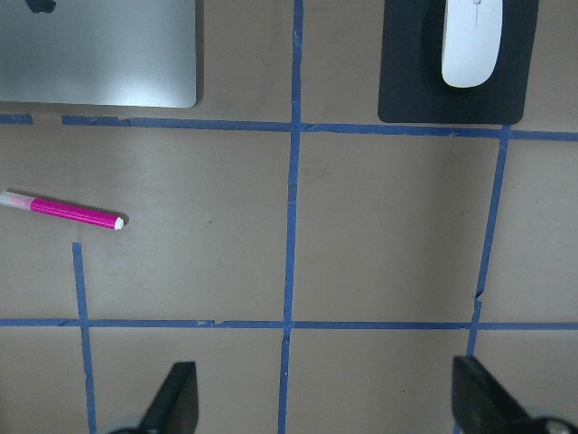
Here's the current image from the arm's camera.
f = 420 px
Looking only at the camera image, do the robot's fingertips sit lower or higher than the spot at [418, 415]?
Higher

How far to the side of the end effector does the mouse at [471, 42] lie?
Right: 17.2 cm

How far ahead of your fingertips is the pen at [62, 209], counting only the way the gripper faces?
30.7 cm

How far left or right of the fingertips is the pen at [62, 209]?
Left: 26.6 cm

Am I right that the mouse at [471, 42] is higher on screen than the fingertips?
Yes

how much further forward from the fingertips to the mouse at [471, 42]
28.6 cm

